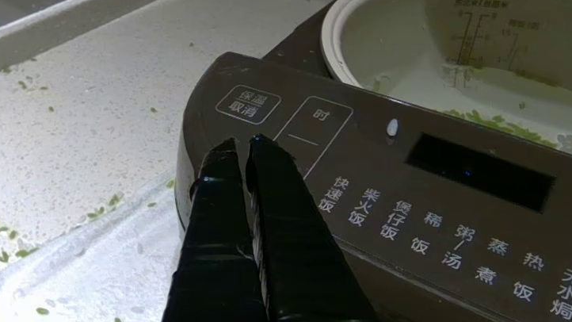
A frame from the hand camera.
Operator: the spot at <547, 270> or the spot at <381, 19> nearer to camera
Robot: The spot at <547, 270>
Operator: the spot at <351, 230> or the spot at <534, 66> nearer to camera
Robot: The spot at <351, 230>
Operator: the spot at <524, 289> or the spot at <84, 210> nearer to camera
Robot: The spot at <524, 289>
